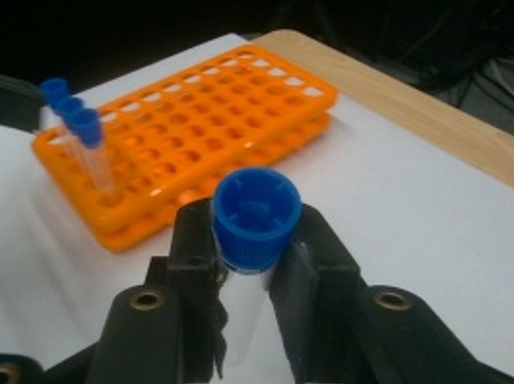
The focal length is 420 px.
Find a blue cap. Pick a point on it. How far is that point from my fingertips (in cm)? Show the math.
Where the fingertips would meet: pixel (236, 237), depth ≈ 11.2 cm
Blue cap: pixel (257, 212), depth ≈ 8.8 cm
Ahead = object depth − fingertip depth = 8.8 − 11.2 = -2.4 cm
Right of the fingertips ≈ 0.2 cm
Down from the fingertips ≈ -0.7 cm
Total distance = √(ahead² + right² + down²) = √((-2.4)² + 0.2² + (-0.7)²) = 2.5 cm
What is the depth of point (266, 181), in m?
0.08
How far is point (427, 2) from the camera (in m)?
1.28
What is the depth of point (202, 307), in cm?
7.5
